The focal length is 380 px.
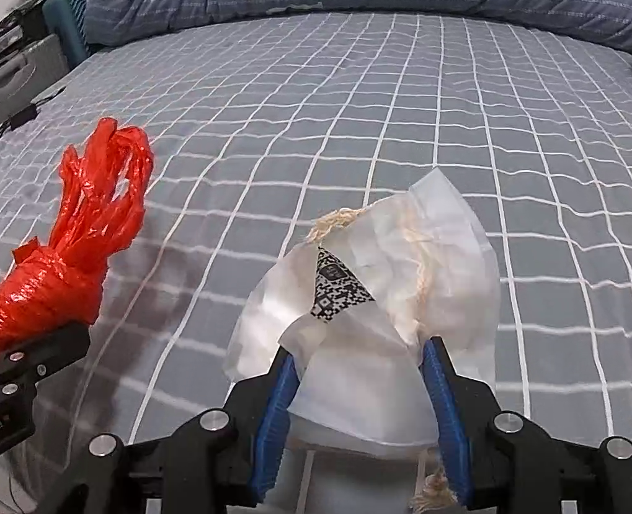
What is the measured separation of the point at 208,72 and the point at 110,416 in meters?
0.539

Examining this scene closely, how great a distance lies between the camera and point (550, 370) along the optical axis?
165 mm

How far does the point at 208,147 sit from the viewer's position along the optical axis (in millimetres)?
362

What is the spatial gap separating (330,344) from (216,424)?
0.124 feet

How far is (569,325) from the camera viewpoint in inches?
7.15

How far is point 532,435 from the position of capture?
2.48 inches

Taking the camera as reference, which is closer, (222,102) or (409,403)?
(409,403)

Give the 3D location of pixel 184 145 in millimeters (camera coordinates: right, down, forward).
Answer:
(-139, -114, 371)

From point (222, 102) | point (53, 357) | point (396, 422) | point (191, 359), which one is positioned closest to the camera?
point (396, 422)

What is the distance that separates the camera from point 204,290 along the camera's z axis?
243 mm

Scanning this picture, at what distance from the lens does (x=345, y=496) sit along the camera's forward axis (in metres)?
0.142

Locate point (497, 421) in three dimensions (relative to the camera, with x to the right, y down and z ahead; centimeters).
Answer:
(3.7, 3.5, 6.9)

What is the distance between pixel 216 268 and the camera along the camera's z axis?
25.5cm

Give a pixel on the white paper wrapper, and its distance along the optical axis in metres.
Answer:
(375,298), 0.106 metres

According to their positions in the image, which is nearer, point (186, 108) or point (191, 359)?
point (191, 359)

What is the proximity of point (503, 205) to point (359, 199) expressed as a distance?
0.351ft

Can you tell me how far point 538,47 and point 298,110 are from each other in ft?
1.638

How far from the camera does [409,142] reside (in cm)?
32.6
